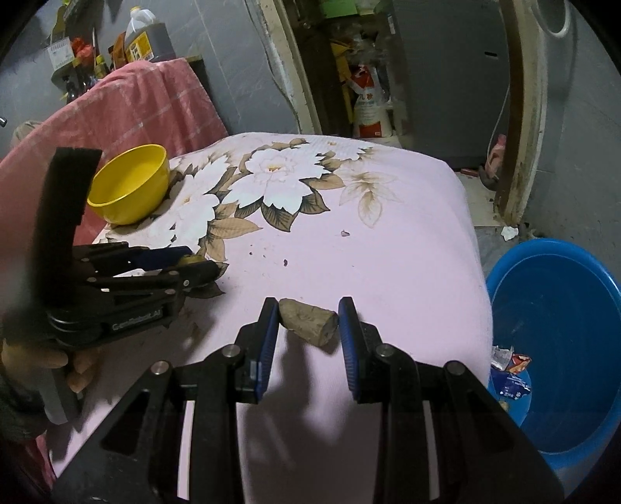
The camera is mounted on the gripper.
The picture puts the spot at (354, 61) at a depth of 44.4 inches.
The picture puts the spot at (473, 267) at a depth of 5.5 inches.
The picture puts the spot at (172, 196) at a depth of 11.6 inches.
The picture puts the spot at (230, 346) at a depth of 3.1 inches.
The picture puts the spot at (305, 189) at a depth of 8.4 inches.
The picture puts the spot at (477, 325) at a depth of 4.5 inches.
